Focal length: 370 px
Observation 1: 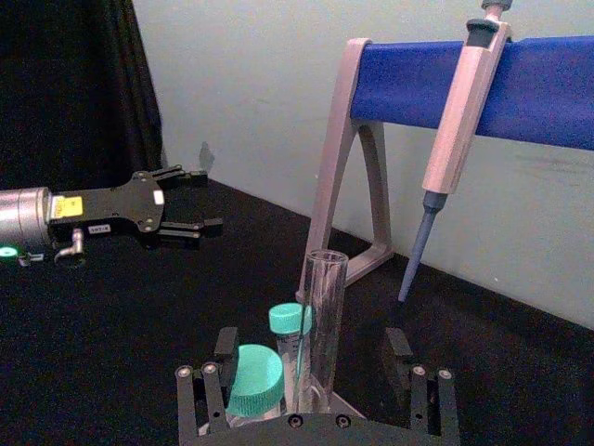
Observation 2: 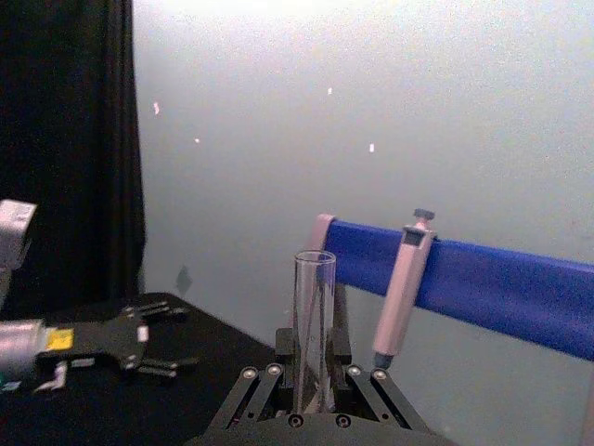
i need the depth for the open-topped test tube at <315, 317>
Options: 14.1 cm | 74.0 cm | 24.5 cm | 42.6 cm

14.1 cm

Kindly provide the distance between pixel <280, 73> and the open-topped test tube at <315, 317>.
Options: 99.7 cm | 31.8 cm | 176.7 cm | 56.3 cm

56.3 cm

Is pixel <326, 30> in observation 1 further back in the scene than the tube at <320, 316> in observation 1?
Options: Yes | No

Yes

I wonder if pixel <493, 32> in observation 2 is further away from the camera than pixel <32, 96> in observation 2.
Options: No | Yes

No

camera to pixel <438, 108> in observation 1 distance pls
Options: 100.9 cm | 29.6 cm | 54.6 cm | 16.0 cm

29.6 cm

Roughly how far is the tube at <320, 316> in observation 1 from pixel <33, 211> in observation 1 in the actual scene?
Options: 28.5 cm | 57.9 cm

28.5 cm

